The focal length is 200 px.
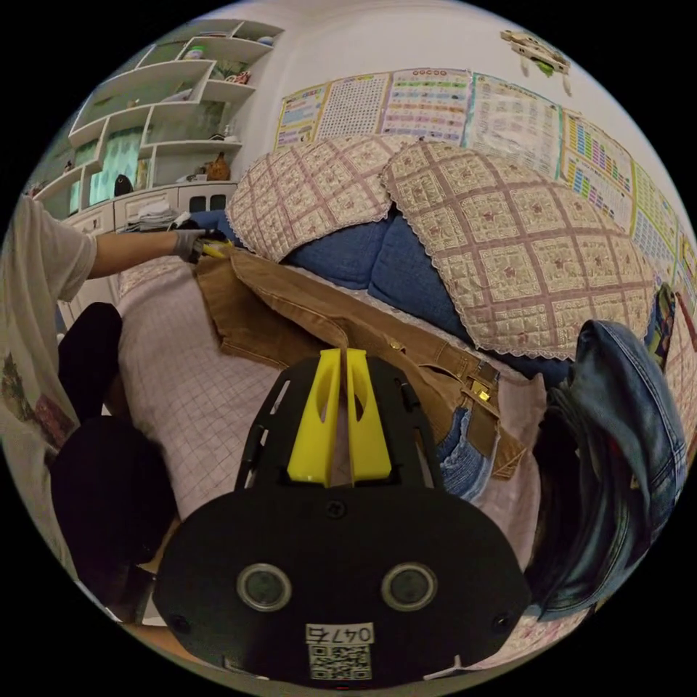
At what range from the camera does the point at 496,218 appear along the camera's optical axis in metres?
0.413

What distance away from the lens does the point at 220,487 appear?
0.177m

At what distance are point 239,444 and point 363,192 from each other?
82.7cm

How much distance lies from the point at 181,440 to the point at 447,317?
2.140 feet

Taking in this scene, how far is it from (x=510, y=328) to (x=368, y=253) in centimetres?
51.8

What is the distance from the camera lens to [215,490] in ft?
0.567

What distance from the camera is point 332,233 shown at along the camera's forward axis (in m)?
0.667

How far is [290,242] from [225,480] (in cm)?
81.3

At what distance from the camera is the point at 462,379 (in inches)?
16.55

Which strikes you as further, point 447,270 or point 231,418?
point 447,270

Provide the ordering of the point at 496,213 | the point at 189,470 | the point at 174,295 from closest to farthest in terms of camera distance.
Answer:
the point at 189,470 → the point at 496,213 → the point at 174,295

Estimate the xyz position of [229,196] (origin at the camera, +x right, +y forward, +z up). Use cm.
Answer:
(-106.0, 128.3, 137.8)

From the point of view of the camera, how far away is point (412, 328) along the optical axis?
541 millimetres

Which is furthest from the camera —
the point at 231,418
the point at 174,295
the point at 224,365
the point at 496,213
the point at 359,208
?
the point at 359,208

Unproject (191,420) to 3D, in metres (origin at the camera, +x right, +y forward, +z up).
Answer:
(-0.231, 0.234, -0.094)

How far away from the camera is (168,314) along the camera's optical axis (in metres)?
0.416

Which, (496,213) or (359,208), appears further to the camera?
(359,208)

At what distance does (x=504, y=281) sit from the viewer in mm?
428

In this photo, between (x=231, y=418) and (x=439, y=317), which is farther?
(x=439, y=317)

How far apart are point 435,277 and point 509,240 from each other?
245 millimetres

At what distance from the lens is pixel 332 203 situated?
2.123ft

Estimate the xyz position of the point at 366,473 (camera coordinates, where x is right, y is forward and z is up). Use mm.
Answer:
(5, 61, -39)

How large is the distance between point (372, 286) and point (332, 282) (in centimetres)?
15.5
